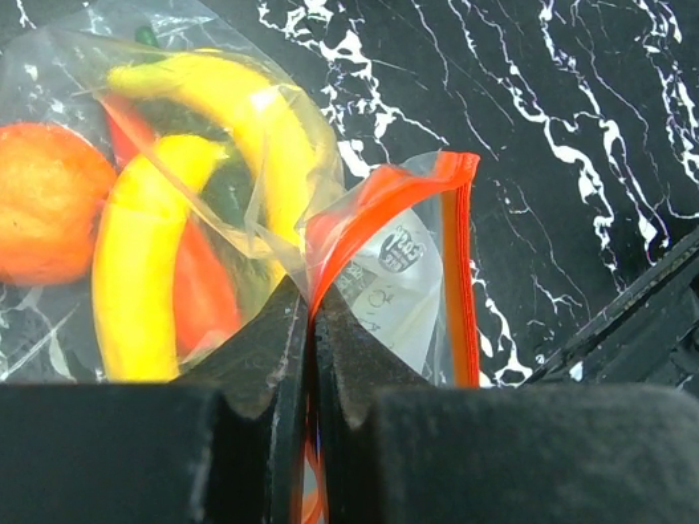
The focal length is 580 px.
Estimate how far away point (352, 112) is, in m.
0.352
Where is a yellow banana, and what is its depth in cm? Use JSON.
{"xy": [147, 208], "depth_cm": 25.8}
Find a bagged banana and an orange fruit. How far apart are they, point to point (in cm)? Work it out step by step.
Bagged banana: at (108, 242), depth ~ 25.2 cm
Orange fruit: at (29, 179), depth ~ 23.9 cm
Gap in the image plane ~ 3.9 cm
Depth gap = 25.2 - 23.9 = 1.3 cm
Total distance = sqrt(gap in the image plane**2 + depth gap**2) = sqrt(3.9**2 + 1.3**2) = 4.1 cm
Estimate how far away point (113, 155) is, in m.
0.280
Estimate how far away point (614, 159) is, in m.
0.417
